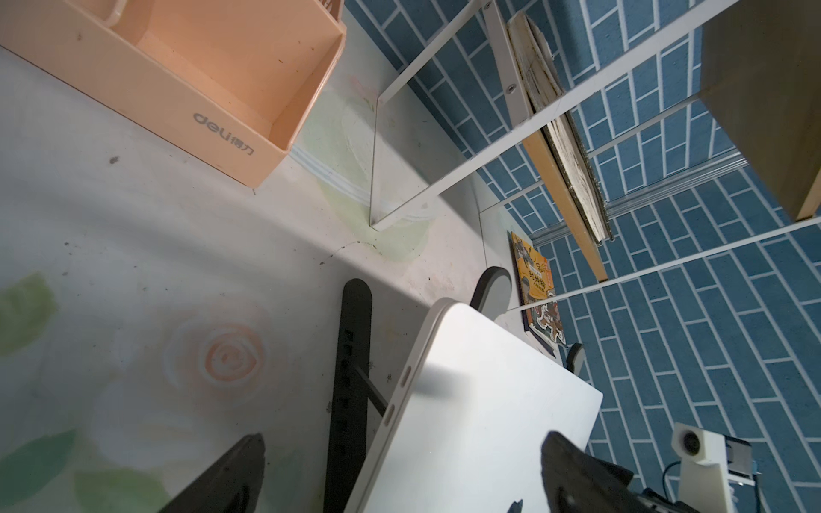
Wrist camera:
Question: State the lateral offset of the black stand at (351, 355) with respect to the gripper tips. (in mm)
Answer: left 38 millimetres

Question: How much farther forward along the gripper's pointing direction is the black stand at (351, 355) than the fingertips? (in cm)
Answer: 9.9 centimetres

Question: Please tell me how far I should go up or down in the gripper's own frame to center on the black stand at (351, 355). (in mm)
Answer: down 61 millimetres

